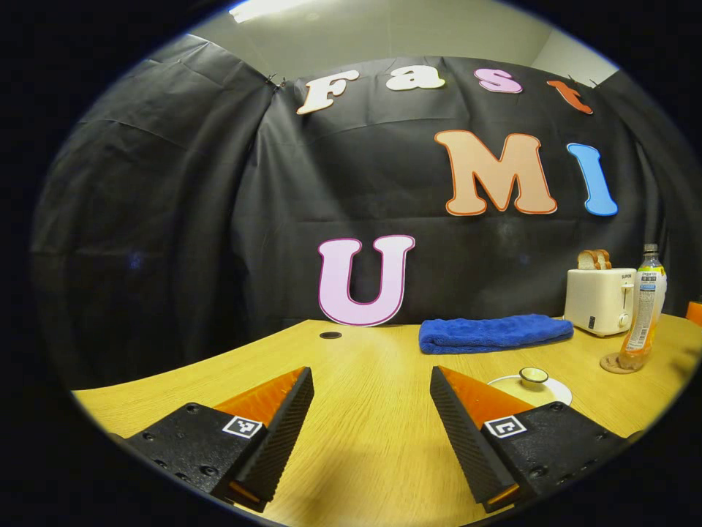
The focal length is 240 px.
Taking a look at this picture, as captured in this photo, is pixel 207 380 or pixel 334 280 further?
pixel 334 280

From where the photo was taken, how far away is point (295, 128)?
2.635 feet

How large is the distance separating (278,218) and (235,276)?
0.879 ft

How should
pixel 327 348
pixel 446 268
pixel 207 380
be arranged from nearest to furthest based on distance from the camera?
pixel 207 380 < pixel 327 348 < pixel 446 268

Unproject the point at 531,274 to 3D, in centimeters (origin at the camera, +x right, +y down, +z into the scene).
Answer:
(52.2, 3.4, 53.1)

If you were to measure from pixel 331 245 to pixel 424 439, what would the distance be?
631 millimetres

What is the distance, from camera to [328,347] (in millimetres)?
457

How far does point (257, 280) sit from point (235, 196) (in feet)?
1.16

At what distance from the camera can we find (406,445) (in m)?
0.15

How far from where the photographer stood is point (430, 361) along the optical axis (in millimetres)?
356

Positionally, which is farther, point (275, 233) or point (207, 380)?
point (275, 233)

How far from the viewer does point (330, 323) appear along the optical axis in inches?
27.41

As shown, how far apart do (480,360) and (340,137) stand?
2.867 ft

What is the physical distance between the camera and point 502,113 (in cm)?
54.3

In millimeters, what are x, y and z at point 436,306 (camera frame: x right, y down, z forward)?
(244, 139, 625)

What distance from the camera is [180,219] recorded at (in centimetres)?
56.4

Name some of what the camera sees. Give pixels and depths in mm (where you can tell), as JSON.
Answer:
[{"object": "bottle", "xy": [644, 315]}, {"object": "wooden table", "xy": [359, 439], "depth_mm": 163}, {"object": "teacup lid", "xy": [534, 376], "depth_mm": 203}, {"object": "round coaster", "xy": [612, 364]}, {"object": "folded blue towel", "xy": [494, 333], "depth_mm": 392}]

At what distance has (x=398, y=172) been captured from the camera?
26.53 inches
